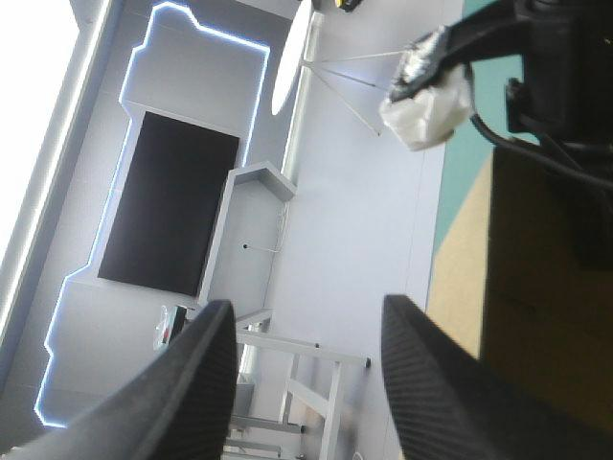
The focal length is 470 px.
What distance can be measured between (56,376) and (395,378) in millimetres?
6280

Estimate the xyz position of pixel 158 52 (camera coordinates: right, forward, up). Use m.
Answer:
(-2.111, 6.981, 2.257)

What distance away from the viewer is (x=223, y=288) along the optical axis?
6.085m

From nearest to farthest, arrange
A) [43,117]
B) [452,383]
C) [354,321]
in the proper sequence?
[452,383] < [354,321] < [43,117]

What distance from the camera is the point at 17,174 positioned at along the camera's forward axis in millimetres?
5206

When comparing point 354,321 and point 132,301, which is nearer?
point 354,321

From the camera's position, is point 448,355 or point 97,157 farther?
point 97,157

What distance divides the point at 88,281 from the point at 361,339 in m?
3.945

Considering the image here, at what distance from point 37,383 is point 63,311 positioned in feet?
2.693

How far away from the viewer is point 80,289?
5.694 m

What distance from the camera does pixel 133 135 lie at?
652.9 centimetres

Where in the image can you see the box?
[546,288]

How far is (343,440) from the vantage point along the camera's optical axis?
3.041m

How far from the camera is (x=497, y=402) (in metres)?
0.071

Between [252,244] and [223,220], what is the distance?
1.642 feet

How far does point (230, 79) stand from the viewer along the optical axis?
23.551 ft

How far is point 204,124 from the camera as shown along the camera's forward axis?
272.67 inches

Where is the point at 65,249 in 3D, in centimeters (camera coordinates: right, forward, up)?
(-296.5, 597.5, -54.5)
